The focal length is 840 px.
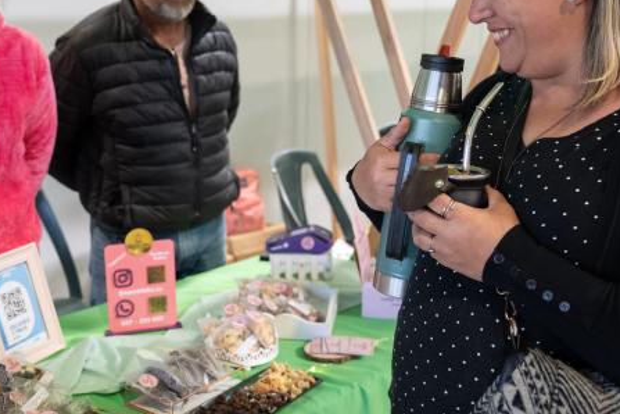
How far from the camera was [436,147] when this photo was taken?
1196 millimetres

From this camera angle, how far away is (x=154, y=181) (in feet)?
8.94

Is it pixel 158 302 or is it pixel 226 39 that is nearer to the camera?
pixel 158 302

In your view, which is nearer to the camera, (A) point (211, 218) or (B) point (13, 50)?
(B) point (13, 50)

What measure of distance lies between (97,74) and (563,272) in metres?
2.01

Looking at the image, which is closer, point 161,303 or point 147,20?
point 161,303

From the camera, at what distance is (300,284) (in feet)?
7.24

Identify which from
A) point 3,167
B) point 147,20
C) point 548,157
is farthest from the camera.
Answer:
point 147,20

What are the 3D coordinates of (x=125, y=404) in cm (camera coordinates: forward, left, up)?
(168, 37, -39)

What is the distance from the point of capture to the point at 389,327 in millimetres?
2111

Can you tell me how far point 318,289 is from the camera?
86.3 inches

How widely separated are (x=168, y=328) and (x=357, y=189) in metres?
0.93

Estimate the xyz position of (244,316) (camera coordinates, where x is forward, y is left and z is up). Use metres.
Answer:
(1.95, 0.15, -0.25)

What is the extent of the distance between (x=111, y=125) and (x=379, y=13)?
917mm

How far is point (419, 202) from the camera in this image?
1.02 metres

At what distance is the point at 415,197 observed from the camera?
102 cm

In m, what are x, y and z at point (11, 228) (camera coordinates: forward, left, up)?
(2.21, 0.78, -0.06)

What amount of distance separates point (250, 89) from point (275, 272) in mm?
2986

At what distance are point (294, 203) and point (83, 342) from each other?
1.78 meters

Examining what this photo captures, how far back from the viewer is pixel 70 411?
1471 millimetres

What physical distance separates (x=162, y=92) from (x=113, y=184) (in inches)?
13.4

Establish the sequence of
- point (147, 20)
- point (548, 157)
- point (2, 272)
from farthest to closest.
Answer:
point (147, 20), point (2, 272), point (548, 157)

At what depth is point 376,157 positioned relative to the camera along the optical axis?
1212mm
